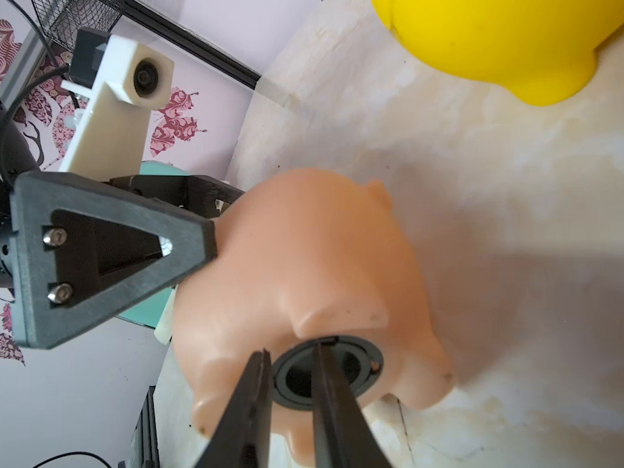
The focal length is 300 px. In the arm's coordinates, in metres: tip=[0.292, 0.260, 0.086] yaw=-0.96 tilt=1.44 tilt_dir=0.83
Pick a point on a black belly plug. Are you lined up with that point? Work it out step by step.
Black belly plug: at (368, 369)
Where the gripper would land if it went straight down: (357, 385)
Offset right in the image ~ 0.006 m
Offset up in the image ~ 0.003 m
Image right, in the arm's axes = (cos(yaw), sin(yaw)) = (cos(-0.96), sin(-0.96)) = (0.574, -0.819)
Image up, in the arm's axes = (-sin(yaw), cos(yaw)) = (0.819, 0.574)
Move = offset right * image right + offset up * image up = 0.006 * (0.574, -0.819) + 0.003 * (0.819, 0.574) = (0.006, -0.003) m
New position = tip + move = (0.292, 0.260) + (0.006, -0.003) = (0.298, 0.257) m
Length of the move = sqrt(0.006**2 + (-0.003)**2) = 0.007 m
Lined up (within 0.02 m)? 0.007 < 0.02, so yes
